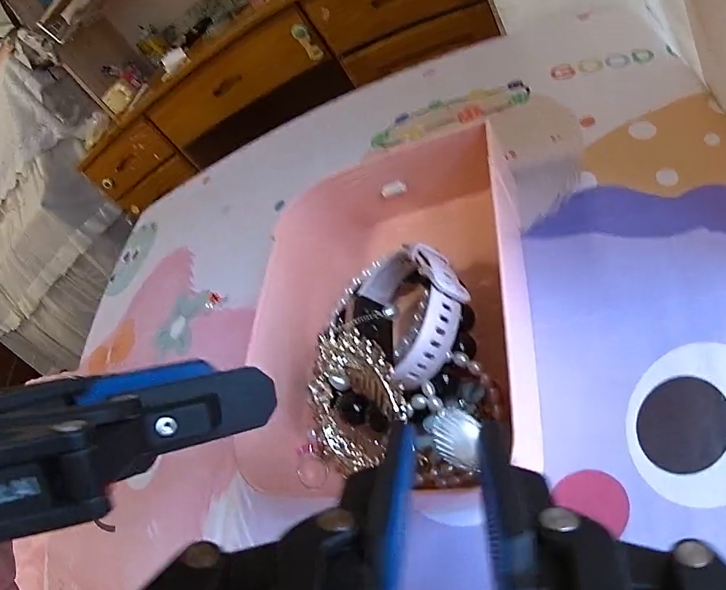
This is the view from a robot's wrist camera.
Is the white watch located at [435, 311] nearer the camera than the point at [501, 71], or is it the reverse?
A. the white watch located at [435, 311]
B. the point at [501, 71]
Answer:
A.
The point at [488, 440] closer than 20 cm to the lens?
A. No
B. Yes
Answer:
B.
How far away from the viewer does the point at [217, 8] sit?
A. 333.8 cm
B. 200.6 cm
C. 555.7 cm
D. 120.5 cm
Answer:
D.
